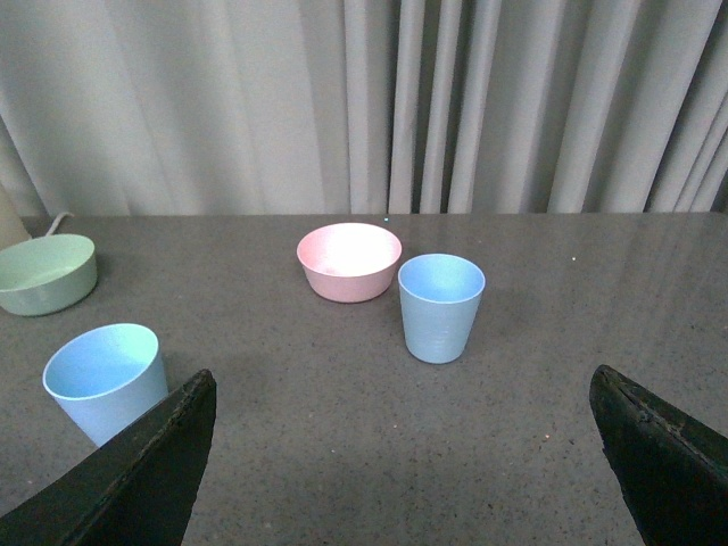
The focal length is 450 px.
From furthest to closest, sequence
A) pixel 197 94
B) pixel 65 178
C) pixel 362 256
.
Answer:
pixel 65 178 → pixel 197 94 → pixel 362 256

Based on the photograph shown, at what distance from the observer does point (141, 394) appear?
1.040 feet

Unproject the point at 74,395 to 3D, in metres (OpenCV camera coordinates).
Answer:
(-0.213, 0.086, 0.330)

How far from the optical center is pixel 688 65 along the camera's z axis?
1.786 feet

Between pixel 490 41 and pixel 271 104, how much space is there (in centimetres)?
28.9

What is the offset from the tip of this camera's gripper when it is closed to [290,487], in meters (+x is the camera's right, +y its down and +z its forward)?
(-0.060, 0.127, 0.222)

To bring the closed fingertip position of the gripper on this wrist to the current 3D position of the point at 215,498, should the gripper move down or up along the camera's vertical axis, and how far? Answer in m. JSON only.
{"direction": "down", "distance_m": 0.133}

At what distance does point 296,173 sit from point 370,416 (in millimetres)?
413

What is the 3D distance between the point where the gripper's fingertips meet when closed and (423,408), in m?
0.29

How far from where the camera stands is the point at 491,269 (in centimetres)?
56.1

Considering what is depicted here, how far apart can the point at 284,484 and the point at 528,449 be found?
0.605ft

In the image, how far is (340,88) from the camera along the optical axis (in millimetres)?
588

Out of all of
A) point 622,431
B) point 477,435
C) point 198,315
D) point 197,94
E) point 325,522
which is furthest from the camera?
point 197,94

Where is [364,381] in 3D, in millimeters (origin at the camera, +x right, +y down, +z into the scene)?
(0, 93, 406)

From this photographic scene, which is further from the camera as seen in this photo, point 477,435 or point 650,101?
point 650,101

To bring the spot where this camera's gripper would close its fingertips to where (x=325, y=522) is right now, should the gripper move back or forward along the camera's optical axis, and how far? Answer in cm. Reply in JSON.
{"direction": "forward", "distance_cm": 20.1}

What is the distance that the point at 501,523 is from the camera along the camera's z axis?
29.9 centimetres

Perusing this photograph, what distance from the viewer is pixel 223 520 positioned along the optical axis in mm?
303

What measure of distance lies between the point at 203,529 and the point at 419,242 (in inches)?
16.73

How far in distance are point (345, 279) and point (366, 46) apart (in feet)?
0.95

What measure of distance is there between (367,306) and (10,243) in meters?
0.48

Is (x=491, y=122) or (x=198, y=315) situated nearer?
(x=198, y=315)

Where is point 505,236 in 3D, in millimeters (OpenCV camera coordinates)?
(198, -59, 633)

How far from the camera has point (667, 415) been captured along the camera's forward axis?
80mm

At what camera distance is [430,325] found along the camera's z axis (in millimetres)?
389

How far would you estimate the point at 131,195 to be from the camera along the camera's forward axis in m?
0.71

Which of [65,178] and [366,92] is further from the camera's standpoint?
[65,178]
